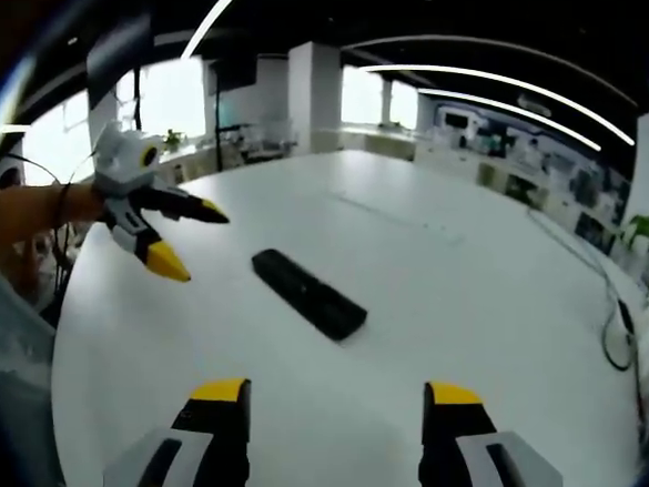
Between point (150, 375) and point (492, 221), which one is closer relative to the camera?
point (150, 375)

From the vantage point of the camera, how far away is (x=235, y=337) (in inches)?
7.34

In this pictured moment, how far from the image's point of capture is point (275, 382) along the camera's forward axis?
0.152m

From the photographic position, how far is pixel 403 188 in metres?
0.585

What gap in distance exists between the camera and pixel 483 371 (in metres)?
0.148

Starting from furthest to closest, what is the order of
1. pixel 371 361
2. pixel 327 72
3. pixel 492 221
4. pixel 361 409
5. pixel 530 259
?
pixel 327 72 > pixel 492 221 > pixel 530 259 > pixel 371 361 > pixel 361 409

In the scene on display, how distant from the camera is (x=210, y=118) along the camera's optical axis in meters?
2.695

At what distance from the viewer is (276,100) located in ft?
10.509

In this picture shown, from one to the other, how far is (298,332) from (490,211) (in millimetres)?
573

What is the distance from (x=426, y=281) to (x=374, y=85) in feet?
16.048

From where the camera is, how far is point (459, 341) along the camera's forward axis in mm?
180

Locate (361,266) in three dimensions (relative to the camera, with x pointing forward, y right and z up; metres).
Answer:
(0.280, 0.044, -0.028)

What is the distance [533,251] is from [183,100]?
12.135 ft

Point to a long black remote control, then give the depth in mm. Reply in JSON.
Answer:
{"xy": [310, 292], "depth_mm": 223}

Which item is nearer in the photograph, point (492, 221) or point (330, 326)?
point (330, 326)

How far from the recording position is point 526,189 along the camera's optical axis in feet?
6.602

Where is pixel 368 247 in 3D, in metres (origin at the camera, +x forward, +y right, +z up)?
(0.318, 0.061, -0.006)

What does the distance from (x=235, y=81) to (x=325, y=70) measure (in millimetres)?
2382
